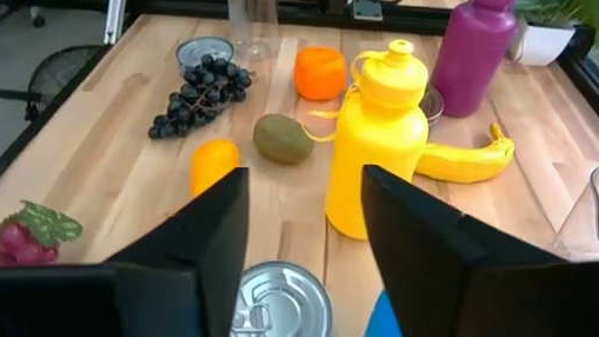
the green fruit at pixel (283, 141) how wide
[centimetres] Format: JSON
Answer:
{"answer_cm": 4.9}
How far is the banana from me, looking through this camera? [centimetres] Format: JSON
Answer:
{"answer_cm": 40.8}
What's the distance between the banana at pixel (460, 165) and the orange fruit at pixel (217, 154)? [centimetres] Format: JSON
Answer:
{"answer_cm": 25.8}
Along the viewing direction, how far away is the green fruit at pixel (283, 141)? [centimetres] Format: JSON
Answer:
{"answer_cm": 42.0}
